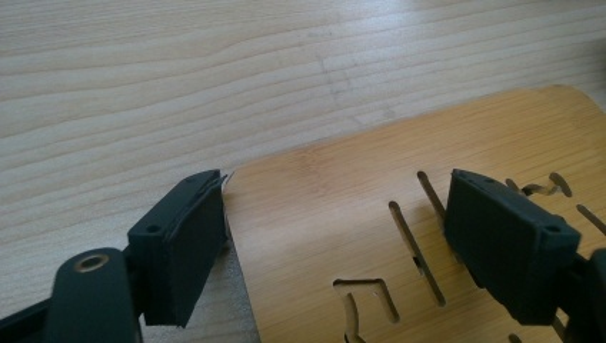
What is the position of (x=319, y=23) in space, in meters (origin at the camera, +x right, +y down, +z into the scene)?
(0.008, -0.076, 0.159)

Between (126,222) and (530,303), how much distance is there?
0.389 ft

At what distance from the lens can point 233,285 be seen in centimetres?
10.2

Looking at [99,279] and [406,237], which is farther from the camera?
[406,237]

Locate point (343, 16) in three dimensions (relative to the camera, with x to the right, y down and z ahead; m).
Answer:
(0.021, -0.082, 0.163)

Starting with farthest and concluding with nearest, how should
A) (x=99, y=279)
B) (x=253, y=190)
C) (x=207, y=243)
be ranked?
(x=253, y=190) > (x=207, y=243) > (x=99, y=279)

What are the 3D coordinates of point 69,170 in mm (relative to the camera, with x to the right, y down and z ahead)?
(-87, 0, 115)

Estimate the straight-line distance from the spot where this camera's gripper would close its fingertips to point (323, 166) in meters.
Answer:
0.010

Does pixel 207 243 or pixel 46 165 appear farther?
pixel 46 165

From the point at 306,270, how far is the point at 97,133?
0.326ft

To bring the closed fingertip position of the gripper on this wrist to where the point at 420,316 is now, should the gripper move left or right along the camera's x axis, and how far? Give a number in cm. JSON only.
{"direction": "right", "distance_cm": 2.2}

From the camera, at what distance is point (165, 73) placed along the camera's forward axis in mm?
138

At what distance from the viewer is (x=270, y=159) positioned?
0.381 feet

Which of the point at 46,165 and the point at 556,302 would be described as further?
the point at 46,165

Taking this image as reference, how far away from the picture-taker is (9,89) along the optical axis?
0.420 feet

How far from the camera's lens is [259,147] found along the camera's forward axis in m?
0.125

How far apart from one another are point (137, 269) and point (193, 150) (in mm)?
66

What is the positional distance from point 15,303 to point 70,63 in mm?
99

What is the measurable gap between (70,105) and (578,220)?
190 mm

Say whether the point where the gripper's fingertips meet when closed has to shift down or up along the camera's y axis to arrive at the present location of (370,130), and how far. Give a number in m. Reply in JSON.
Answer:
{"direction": "up", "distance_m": 0.024}

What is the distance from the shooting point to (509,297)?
6.9 centimetres

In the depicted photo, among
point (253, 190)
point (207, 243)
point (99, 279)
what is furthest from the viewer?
point (253, 190)

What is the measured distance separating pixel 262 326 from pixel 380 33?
0.145 metres

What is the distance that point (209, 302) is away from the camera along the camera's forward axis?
0.099m

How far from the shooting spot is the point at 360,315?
0.269 ft

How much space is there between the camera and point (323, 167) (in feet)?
0.378

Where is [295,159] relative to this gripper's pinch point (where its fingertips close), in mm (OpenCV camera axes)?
(-13, -12, 3)
